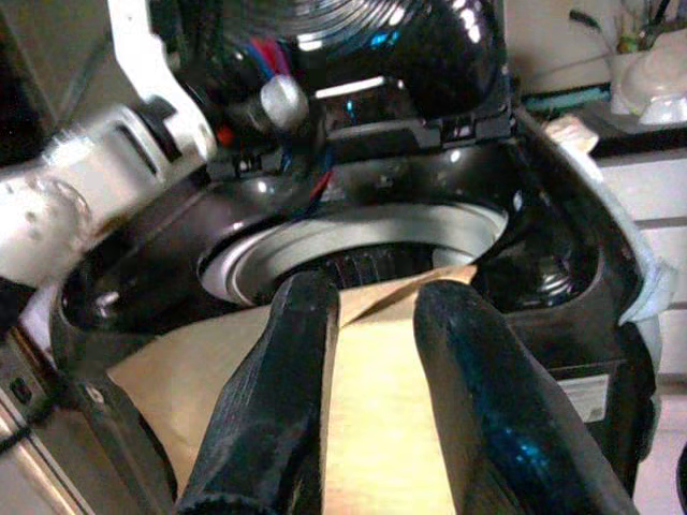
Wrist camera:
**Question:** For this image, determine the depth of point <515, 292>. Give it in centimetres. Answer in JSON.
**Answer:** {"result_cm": 36.1}

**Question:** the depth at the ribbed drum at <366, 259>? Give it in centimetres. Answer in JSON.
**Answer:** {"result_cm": 88.6}

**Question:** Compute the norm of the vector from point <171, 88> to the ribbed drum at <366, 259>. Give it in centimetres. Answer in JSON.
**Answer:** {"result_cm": 65.7}

